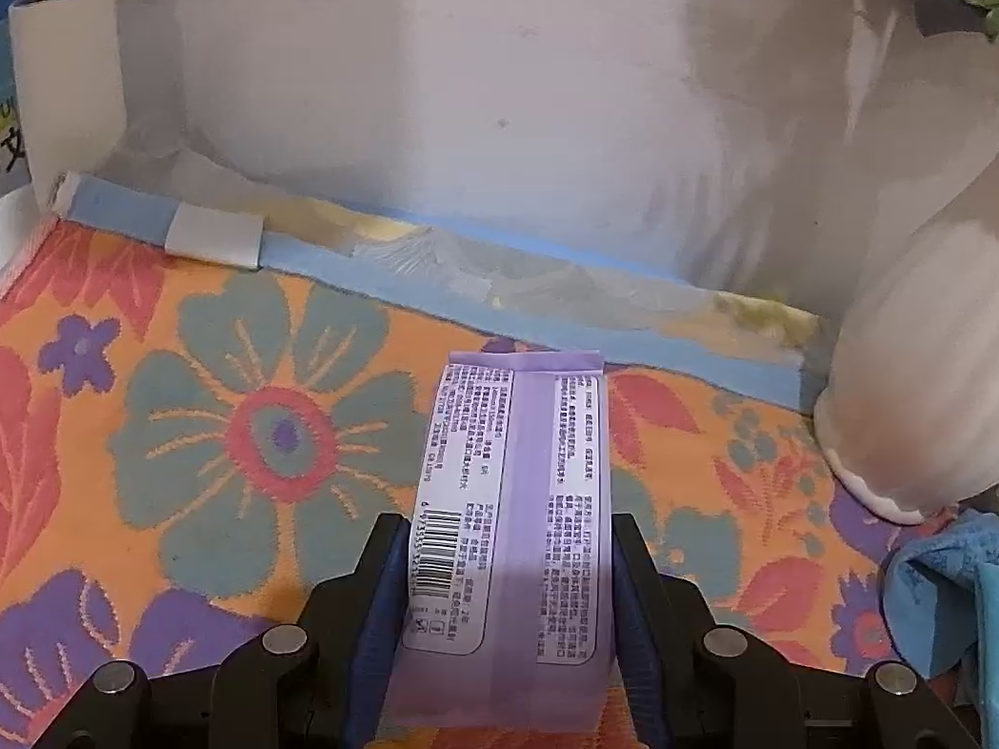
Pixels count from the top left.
Does the flower vase need to be pushed right or left to be horizontally centred in the photo?
left

What horizontal direction, left or right, takes the purple packet to the flower vase in this picture?
right

Direction in the image for moving the purple packet to the flower vase? Answer up or down.
up

